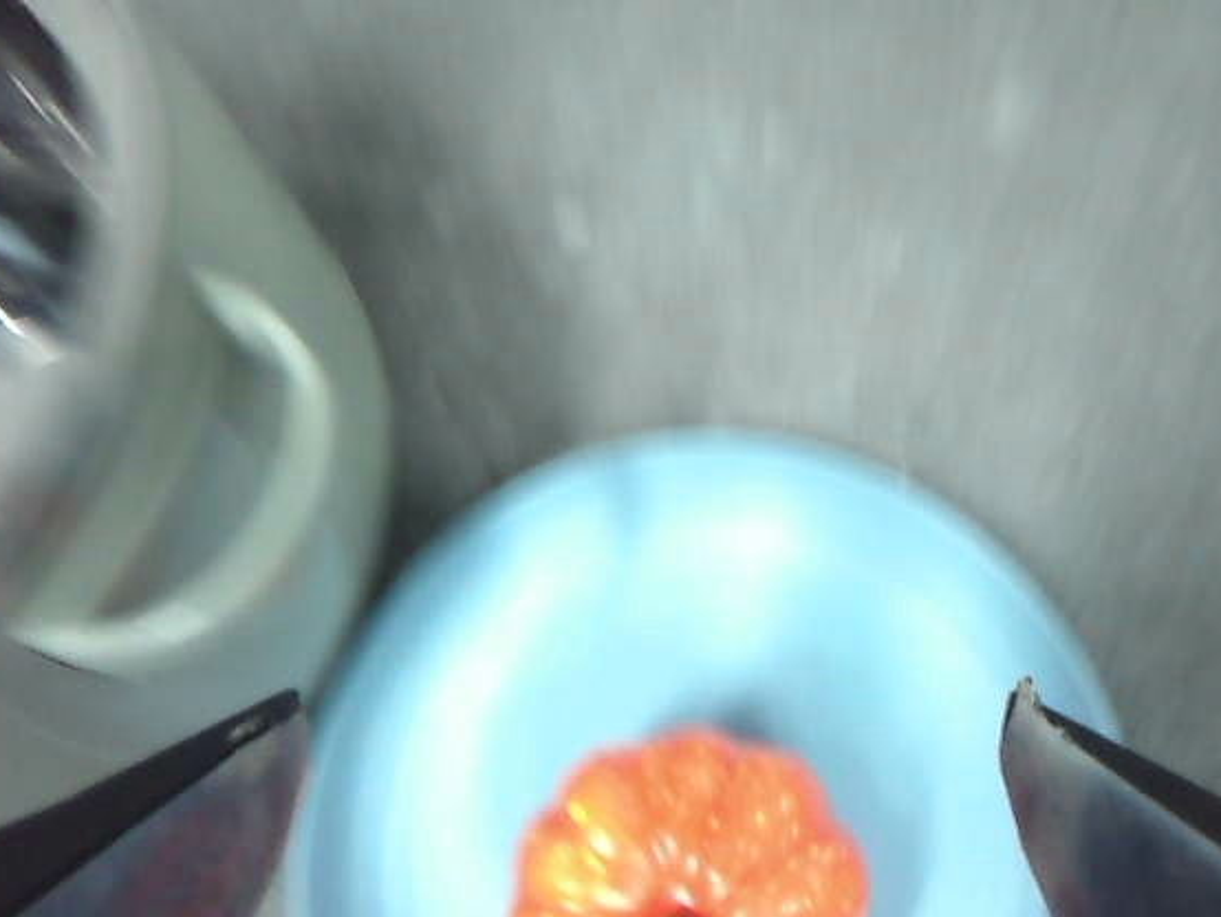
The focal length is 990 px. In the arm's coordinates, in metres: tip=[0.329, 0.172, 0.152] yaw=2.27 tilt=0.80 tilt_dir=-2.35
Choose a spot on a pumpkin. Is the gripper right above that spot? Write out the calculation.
Pumpkin: at (690, 885)
Where the gripper would land: (689, 809)
Error right in the image ≈ 0.001 m
Error up in the image ≈ -0.015 m
Image right, in the arm's axes = (cos(yaw), sin(yaw)) = (cos(2.27), sin(2.27)) = (-0.644, 0.765)
Image up, in the arm's axes = (-sin(yaw), cos(yaw)) = (-0.765, -0.644)
Move = error right × image right + error up × image up = 0.001 × (-0.644, 0.765) + (-0.015) × (-0.765, -0.644) = (0.011, 0.010) m
New position = tip + move = (0.329, 0.172) + (0.011, 0.010) = (0.340, 0.182) m
Distance to move = √(0.011² + 0.010²) = 0.015 m
Lined up (within 0.02 m)? 0.015 < 0.02, so yes
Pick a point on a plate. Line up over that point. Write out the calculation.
Plate: at (686, 574)
Where the gripper would land: (689, 809)
Error right in the image ≈ -0.003 m
Error up in the image ≈ 0.073 m
Image right, in the arm's axes = (cos(yaw), sin(yaw)) = (cos(2.27), sin(2.27)) = (-0.644, 0.765)
Image up, in the arm's axes = (-sin(yaw), cos(yaw)) = (-0.765, -0.644)
Move = error right × image right + error up × image up = -0.003 × (-0.644, 0.765) + 0.073 × (-0.765, -0.644) = (-0.054, -0.049) m
New position = tip + move = (0.329, 0.172) + (-0.054, -0.049) = (0.275, 0.123) m
Distance to move = √((-0.054)² + (-0.049)²) = 0.073 m
Lined up before the move (within 0.02 m)? 0.073 ≥ 0.02, so no
